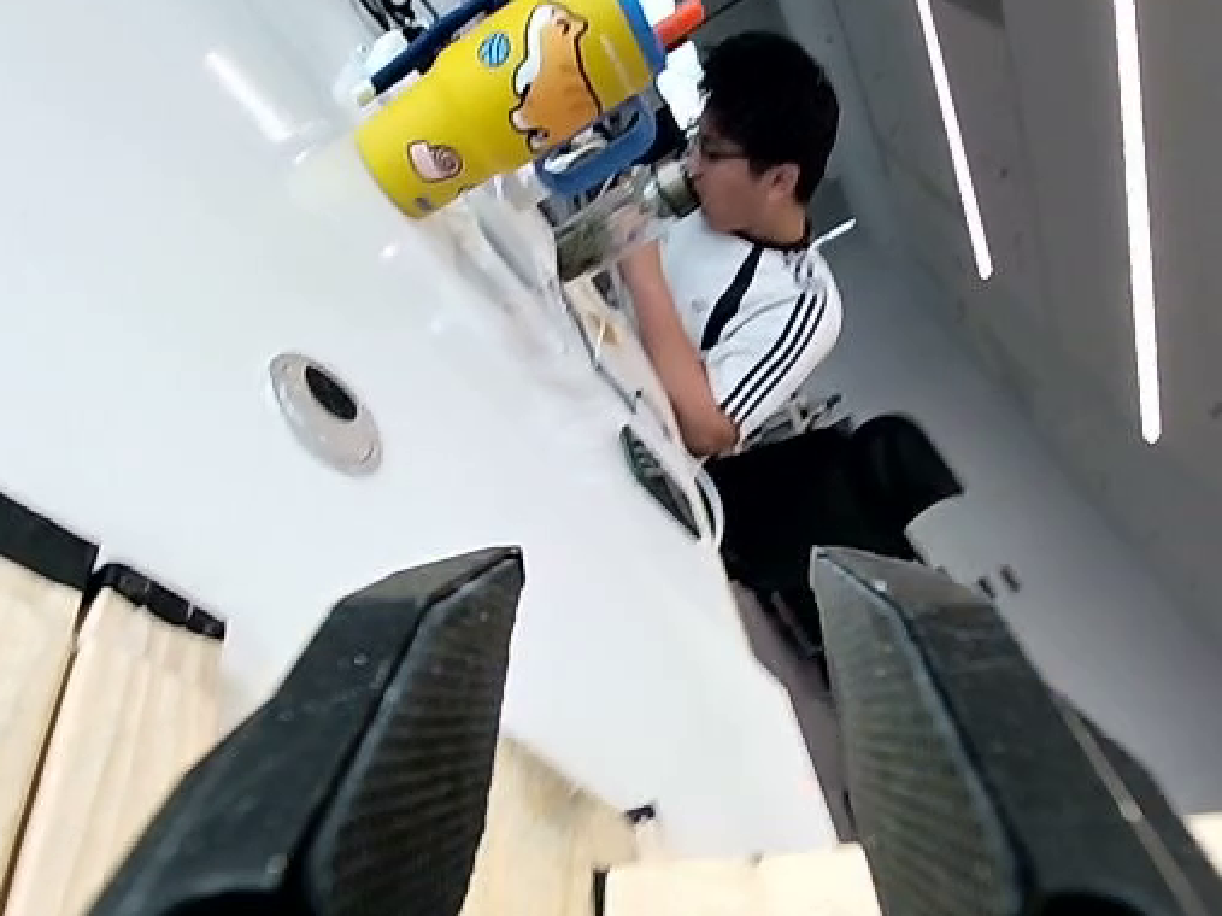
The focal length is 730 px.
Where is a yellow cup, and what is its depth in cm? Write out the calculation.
Pixel: (565, 51)
Edges: (384, 188), (635, 0)
Apparent span = sqrt((635 - 384)**2 + (188 - 0)**2) = 314 px
True span ~ 20.1 cm
Distance from the camera = focal length * true span / apparent span = 730 * 20.1 / 314 = 46.7 cm
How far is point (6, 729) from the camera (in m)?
0.142
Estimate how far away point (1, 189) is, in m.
0.220
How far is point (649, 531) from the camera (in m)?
0.687
